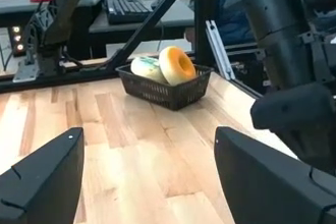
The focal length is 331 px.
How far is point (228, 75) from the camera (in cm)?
69.0
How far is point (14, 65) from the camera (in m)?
0.887
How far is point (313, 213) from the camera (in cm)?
6.1
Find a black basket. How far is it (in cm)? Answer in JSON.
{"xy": [163, 88], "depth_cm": 56.0}
